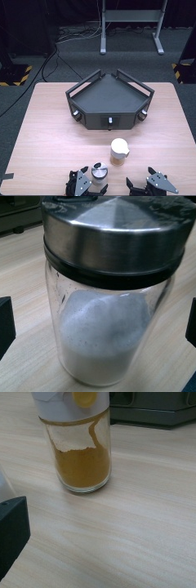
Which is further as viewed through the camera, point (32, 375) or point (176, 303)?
point (176, 303)

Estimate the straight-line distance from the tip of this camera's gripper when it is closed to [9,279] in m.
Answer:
0.113

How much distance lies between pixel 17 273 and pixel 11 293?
3.2cm

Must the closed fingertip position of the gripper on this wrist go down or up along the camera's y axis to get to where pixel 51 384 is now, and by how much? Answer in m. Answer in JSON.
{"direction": "down", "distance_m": 0.049}

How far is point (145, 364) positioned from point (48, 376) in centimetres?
6.5

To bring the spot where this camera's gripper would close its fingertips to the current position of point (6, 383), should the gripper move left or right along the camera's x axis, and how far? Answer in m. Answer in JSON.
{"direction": "left", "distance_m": 0.058}

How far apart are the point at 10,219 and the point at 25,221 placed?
25 millimetres

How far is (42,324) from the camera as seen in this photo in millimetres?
139

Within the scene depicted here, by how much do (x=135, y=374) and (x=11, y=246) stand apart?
21.2cm

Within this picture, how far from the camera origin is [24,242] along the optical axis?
23.9 cm

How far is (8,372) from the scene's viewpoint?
0.361 feet

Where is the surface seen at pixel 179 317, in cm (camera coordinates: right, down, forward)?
(6.9, 2.0, 15.6)

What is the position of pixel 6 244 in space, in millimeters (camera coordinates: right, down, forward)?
(-124, -67, 229)

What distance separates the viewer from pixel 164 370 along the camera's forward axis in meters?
0.122

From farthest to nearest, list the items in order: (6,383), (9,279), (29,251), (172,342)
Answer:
(29,251) > (9,279) > (172,342) > (6,383)

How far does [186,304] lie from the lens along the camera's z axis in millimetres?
168

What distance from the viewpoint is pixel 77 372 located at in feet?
0.335

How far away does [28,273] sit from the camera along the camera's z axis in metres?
0.185

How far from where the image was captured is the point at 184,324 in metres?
0.151

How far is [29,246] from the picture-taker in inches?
9.08

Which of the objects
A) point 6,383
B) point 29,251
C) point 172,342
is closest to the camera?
point 6,383

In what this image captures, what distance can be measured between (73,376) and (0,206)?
0.250 m

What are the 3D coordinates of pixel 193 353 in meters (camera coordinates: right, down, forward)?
(0.068, 0.043, 0.133)

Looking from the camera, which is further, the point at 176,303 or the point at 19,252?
the point at 19,252

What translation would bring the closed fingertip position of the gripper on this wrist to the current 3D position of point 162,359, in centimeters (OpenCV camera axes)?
(4.4, 3.8, 1.4)

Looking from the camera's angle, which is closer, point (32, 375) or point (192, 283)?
point (32, 375)
